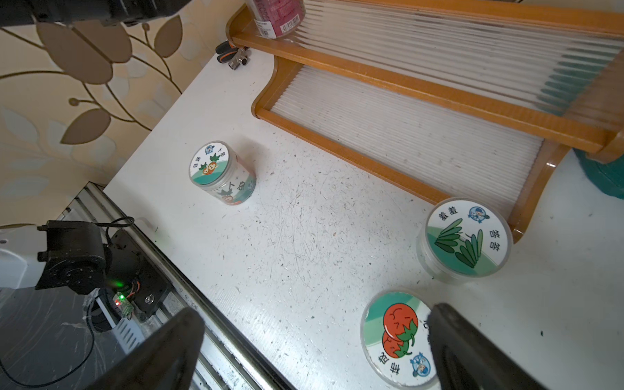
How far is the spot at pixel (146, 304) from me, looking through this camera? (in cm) 41.7
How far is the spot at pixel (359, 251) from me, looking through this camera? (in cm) 36.2
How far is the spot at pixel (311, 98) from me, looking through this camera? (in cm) 50.3
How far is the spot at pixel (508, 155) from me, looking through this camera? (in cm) 35.2
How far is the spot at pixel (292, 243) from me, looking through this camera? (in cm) 39.5
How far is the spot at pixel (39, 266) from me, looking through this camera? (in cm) 31.1
